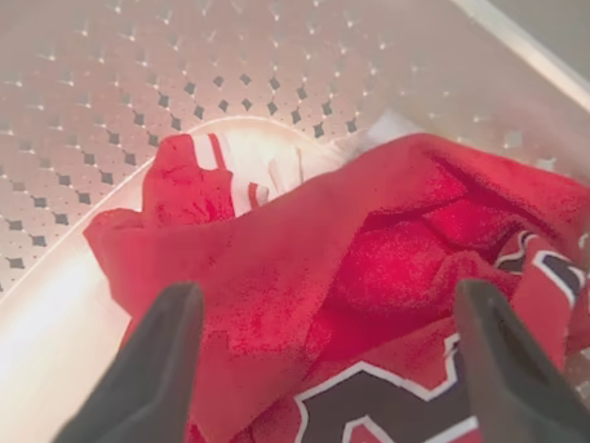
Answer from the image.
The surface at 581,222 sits 6.7 inches from the camera.
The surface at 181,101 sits 9.3 inches from the camera.
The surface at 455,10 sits 5.9 inches from the camera.
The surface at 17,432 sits 10.7 inches from the camera.
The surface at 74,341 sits 11.0 inches from the camera.
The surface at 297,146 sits 10.0 inches from the camera.
